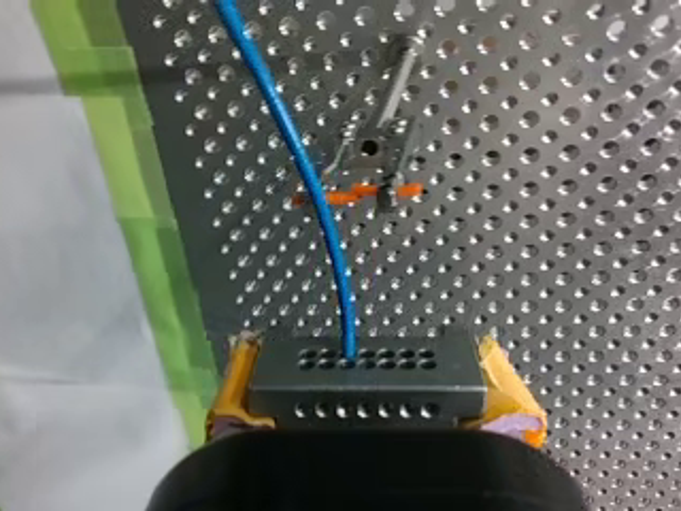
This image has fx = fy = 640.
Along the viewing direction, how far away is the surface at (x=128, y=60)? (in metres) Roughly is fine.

roughly 0.36 m

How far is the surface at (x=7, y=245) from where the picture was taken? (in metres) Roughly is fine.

roughly 0.46 m

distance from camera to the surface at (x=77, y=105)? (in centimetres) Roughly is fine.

roughly 39 cm

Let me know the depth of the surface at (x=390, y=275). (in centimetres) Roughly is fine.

roughly 40 cm

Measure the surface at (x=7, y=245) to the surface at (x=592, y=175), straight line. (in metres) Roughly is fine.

roughly 0.39 m

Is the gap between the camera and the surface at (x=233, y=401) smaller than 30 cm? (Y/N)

Y

